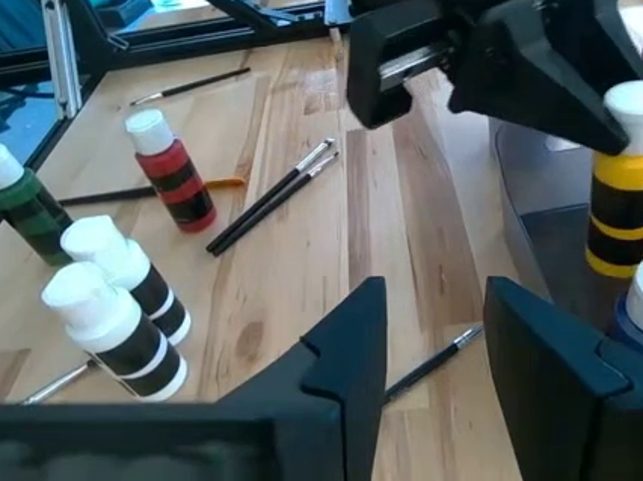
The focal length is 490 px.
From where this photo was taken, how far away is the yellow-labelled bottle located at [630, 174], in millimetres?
The camera is 211 mm from the yellow-labelled bottle located at [630, 174].
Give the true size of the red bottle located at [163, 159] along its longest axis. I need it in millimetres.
Maybe 99 mm.
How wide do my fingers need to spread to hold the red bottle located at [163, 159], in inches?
Around 1.2 in, I'd say.
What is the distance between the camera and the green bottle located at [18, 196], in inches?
That's 13.2 in.
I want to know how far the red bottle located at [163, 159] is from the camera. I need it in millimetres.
343 mm.
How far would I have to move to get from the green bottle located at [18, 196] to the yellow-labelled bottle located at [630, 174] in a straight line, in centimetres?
Estimated: 38.5 cm.
